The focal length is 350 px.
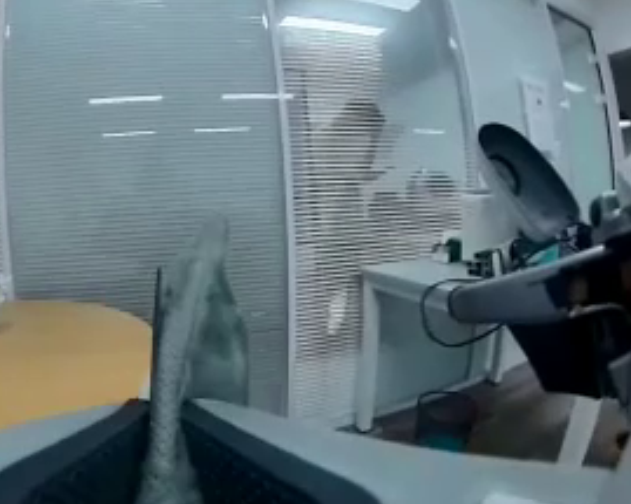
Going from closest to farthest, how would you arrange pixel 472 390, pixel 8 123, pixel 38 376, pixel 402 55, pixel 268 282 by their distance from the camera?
pixel 38 376, pixel 8 123, pixel 268 282, pixel 402 55, pixel 472 390

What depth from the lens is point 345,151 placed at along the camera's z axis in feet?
5.055

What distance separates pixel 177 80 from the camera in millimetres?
1165

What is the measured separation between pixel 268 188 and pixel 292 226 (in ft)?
0.581

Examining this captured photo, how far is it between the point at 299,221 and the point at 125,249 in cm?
69.0

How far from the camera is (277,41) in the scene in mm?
1355

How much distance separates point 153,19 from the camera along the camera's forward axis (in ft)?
3.595

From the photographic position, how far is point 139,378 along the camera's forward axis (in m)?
0.522

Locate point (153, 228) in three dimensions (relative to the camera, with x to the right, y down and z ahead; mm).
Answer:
(-568, -83, 1177)

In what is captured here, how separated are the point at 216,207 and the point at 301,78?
25.64 inches

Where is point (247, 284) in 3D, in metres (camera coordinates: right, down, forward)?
(-0.256, 0.130, 1.380)

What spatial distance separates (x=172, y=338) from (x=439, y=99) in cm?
199.2

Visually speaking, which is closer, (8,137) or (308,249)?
(8,137)

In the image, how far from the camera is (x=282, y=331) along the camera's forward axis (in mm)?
1476

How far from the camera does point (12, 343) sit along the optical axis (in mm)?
556

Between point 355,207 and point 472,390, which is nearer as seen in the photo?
point 355,207

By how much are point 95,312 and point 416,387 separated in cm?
160.9

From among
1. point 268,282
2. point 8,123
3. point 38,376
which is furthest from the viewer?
point 268,282

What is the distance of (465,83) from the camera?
189.6 centimetres

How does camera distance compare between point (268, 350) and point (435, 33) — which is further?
point (435, 33)

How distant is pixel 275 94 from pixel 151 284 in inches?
35.32

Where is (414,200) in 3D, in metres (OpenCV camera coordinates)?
(0.461, -0.232, 1.745)

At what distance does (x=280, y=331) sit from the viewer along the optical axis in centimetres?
147.1
